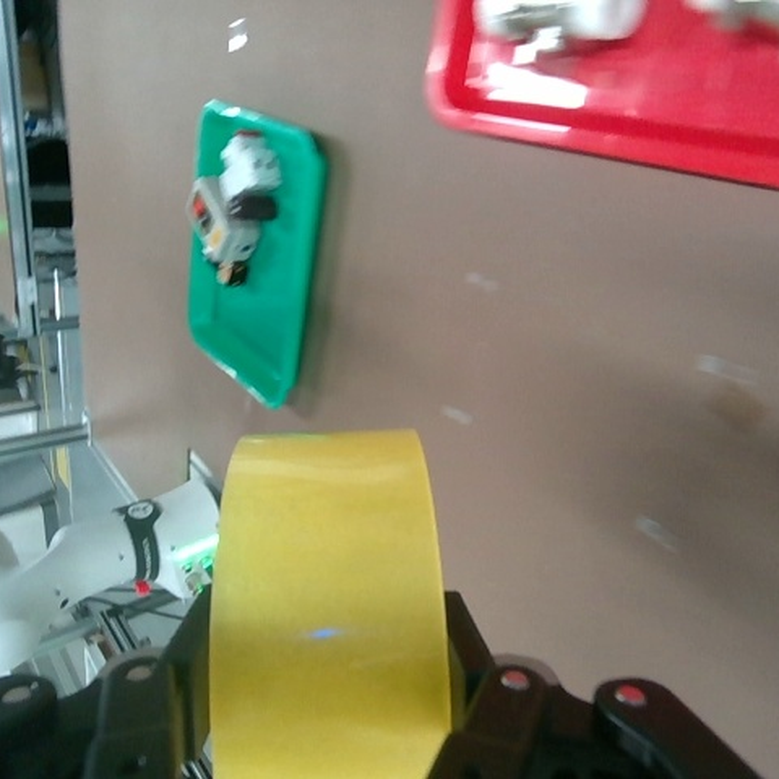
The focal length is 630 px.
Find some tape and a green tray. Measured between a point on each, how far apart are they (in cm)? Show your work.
Tape: pixel (328, 617), depth ≈ 13.9 cm
Green tray: pixel (249, 325), depth ≈ 84.5 cm
Difference in the image plane ≈ 21.6 cm
Depth difference = 84.5 - 13.9 = 70.6 cm
Distance = √(difference in the image plane² + depth difference²) = √(21.6² + 70.6²) = 73.8 cm
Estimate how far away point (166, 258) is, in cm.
103.4
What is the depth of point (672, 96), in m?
0.393
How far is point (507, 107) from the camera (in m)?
0.478
